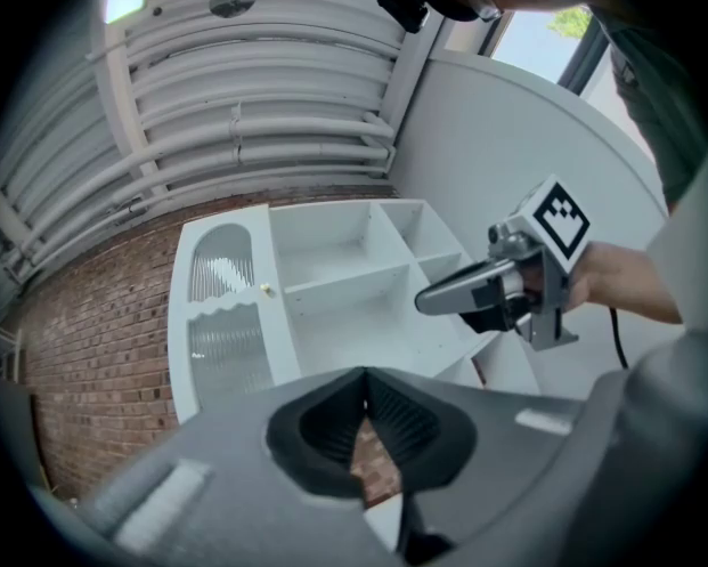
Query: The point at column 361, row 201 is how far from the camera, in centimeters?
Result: 64.7
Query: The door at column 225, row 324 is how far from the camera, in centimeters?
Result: 33.0
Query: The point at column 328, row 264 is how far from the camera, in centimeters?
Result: 75.4
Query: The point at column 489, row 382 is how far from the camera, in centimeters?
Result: 59.2
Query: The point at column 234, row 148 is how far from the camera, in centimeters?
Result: 69.8
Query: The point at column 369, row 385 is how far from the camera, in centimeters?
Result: 10.3
